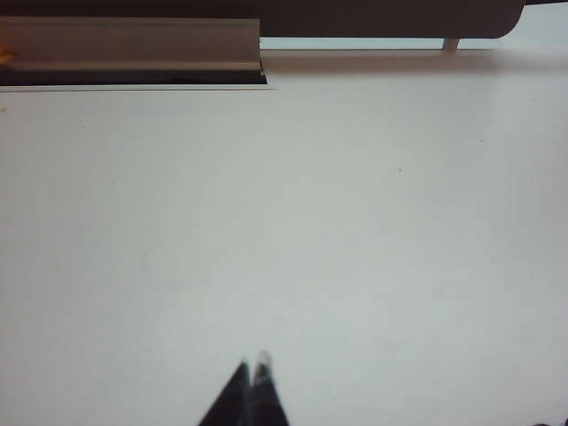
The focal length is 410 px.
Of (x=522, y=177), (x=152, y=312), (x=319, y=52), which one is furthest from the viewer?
(x=319, y=52)

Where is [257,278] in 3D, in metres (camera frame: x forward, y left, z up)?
(0.271, 0.017, -0.043)

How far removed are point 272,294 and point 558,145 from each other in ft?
1.189

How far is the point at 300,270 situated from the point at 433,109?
318mm

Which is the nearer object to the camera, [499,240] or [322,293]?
[322,293]

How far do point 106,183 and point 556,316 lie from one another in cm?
34.1

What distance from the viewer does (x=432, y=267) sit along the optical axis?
285 mm

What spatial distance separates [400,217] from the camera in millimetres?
327

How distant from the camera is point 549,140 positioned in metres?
0.439

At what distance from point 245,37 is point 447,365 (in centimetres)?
49.9

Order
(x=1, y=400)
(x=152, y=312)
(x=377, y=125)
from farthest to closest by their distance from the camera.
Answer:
(x=377, y=125) > (x=152, y=312) > (x=1, y=400)

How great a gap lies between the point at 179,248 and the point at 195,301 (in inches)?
1.99

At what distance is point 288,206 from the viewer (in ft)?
1.093

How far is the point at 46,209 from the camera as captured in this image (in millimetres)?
322

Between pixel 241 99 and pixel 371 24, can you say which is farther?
pixel 371 24

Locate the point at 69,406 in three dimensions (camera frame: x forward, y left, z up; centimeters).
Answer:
(20.3, 10.3, -9.3)

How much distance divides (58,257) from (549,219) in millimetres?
367

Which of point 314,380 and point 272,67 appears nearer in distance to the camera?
point 314,380

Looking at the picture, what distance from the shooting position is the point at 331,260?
28.6cm

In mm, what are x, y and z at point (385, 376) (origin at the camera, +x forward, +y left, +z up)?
(219, -53, -86)

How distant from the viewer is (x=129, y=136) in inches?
16.30

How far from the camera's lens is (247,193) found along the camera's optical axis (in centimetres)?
34.5

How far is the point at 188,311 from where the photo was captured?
0.249 metres
